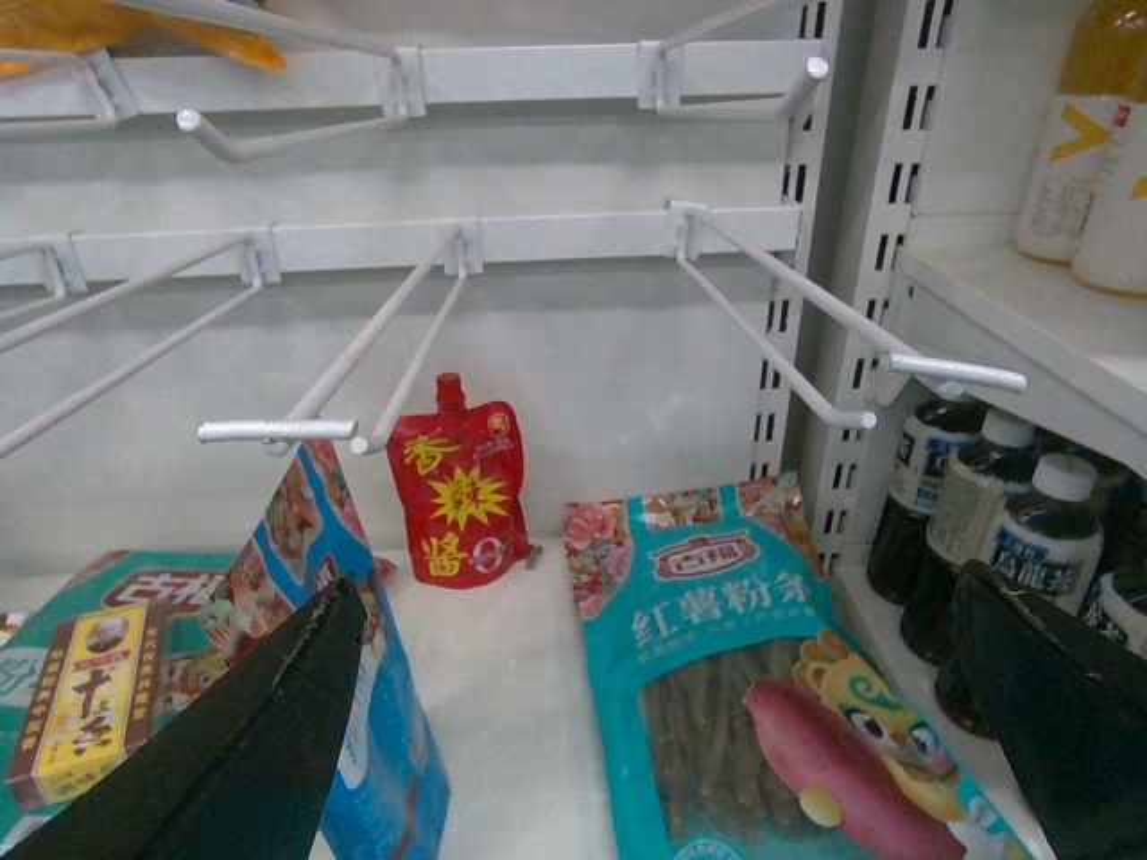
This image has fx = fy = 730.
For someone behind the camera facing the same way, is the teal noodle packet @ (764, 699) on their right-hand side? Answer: yes
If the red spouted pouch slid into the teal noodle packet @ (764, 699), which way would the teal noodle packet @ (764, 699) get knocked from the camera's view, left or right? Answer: right
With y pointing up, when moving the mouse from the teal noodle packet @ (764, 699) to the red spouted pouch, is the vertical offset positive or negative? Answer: positive
